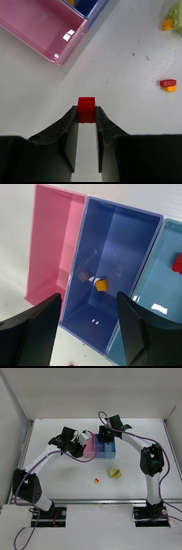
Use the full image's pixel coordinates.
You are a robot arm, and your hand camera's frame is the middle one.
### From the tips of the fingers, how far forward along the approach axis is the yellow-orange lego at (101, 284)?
Roughly 0.057 meters.

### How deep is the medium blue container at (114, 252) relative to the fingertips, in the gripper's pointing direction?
Roughly 0.086 meters.

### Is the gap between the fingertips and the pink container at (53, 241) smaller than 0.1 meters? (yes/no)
No.

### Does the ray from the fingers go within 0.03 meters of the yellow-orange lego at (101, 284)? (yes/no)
No.

